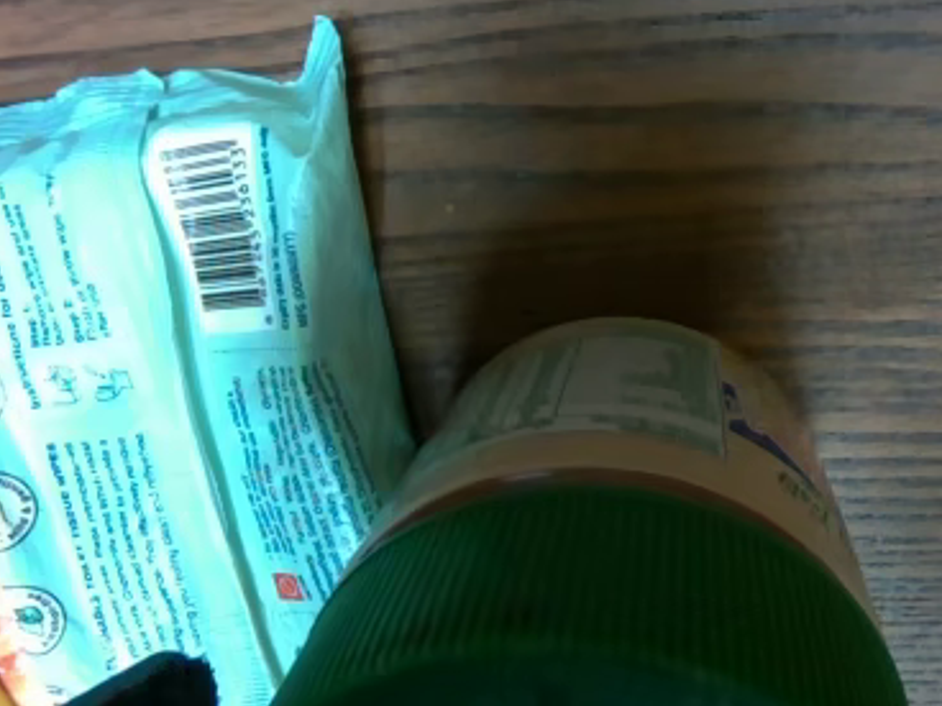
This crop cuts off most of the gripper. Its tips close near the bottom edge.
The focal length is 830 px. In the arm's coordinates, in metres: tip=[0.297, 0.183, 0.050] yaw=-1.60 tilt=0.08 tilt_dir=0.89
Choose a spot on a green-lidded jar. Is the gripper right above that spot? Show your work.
Green-lidded jar: pixel (590, 684)
Where the gripper would land: (612, 471)
Gap right in the image ≈ 0.001 m
Gap up in the image ≈ 0.026 m (as if seen from straight overhead; perspective puts the point's pixel below the landing spot)
Image right, in the arm's axes = (cos(yaw), sin(yaw)) = (cos(-1.60), sin(-1.60)) = (-0.029, -1.000)
Image up, in the arm's axes = (-sin(yaw), cos(yaw)) = (1.000, -0.029)
Move = gap right × image right + gap up × image up = 0.001 × (-0.029, -1.000) + 0.026 × (1.000, -0.029) = (0.026, -0.002) m
New position = tip + move = (0.297, 0.183) + (0.026, -0.002) = (0.323, 0.181) m
Distance to move = √(0.026² + (-0.002)²) = 0.026 m
Lined up (within 0.02 m)? 0.026 ≥ 0.02, so no
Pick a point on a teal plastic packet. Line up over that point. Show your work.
Teal plastic packet: pixel (113, 241)
Where the gripper would land: (612, 471)
Gap right in the image ≈ -0.072 m
Gap up in the image ≈ 0.043 m
Image right, in the arm's axes = (cos(yaw), sin(yaw)) = (cos(-1.60), sin(-1.60)) = (-0.029, -1.000)
Image up, in the arm's axes = (-sin(yaw), cos(yaw)) = (1.000, -0.029)
Move = gap right × image right + gap up × image up = -0.072 × (-0.029, -1.000) + 0.043 × (1.000, -0.029) = (0.045, 0.071) m
New position = tip + move = (0.297, 0.183) + (0.045, 0.071) = (0.342, 0.254) m
Distance to move = √(0.045² + 0.071²) = 0.084 m
Lined up already (within 0.02 m)? 0.084 ≥ 0.02, so no
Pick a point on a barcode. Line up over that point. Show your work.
Barcode: pixel (208, 170)
Where the gripper would land: (612, 471)
Gap right in the image ≈ -0.058 m
Gap up in the image ≈ 0.053 m
Image right, in the arm's axes = (cos(yaw), sin(yaw)) = (cos(-1.60), sin(-1.60)) = (-0.029, -1.000)
Image up, in the arm's axes = (-sin(yaw), cos(yaw)) = (1.000, -0.029)
Move = gap right × image right + gap up × image up = -0.058 × (-0.029, -1.000) + 0.053 × (1.000, -0.029) = (0.055, 0.056) m
New position = tip + move = (0.297, 0.183) + (0.055, 0.056) = (0.352, 0.239) m
Distance to move = √(0.055² + 0.056²) = 0.078 m
Lined up already (within 0.02 m)? 0.078 ≥ 0.02, so no
